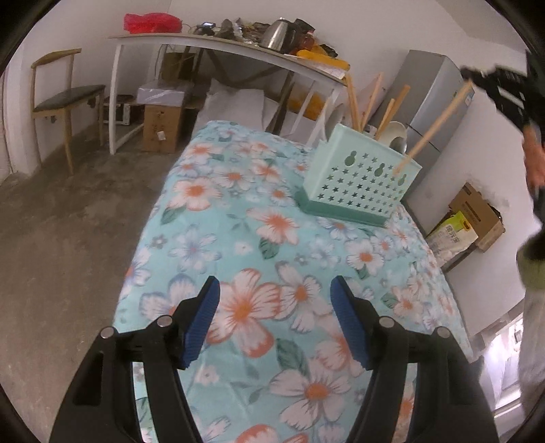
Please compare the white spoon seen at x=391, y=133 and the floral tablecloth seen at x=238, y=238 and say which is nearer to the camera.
The floral tablecloth is in front.
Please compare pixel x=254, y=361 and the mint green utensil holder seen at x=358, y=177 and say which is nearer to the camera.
Pixel x=254, y=361 is in front.
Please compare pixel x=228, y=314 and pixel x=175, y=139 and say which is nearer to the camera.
Pixel x=228, y=314 is in front.
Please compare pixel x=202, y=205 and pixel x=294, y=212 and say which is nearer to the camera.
Pixel x=202, y=205 is in front.
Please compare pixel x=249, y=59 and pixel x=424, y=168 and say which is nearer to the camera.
Pixel x=249, y=59 is in front.
